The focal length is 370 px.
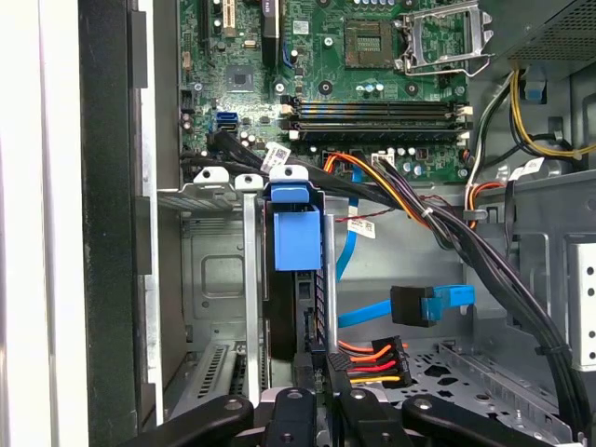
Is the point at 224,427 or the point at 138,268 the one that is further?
the point at 138,268

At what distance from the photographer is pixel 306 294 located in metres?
0.172

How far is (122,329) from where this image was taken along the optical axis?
0.144 meters

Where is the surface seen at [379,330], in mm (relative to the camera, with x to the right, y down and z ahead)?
(76, 92, 335)

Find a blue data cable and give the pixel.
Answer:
(433, 305)

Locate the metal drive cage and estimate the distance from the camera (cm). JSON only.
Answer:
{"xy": [250, 279], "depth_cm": 16.8}

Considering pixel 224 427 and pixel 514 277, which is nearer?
pixel 224 427

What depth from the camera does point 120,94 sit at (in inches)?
5.70

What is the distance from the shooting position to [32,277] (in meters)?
0.308

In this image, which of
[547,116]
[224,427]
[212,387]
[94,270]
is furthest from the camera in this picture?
[547,116]

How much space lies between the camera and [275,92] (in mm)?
309

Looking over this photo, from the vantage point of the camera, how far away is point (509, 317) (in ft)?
0.910

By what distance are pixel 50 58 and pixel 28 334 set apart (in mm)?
235

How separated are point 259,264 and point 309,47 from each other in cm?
22.4

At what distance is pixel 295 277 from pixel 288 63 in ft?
0.659

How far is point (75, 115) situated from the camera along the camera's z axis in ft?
1.021

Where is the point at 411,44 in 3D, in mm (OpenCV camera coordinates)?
(99, -160, 316)

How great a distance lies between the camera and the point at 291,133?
0.289m

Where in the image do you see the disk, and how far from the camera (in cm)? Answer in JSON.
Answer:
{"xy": [296, 308], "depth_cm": 17.2}

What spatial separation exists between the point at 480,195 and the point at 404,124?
0.280 feet
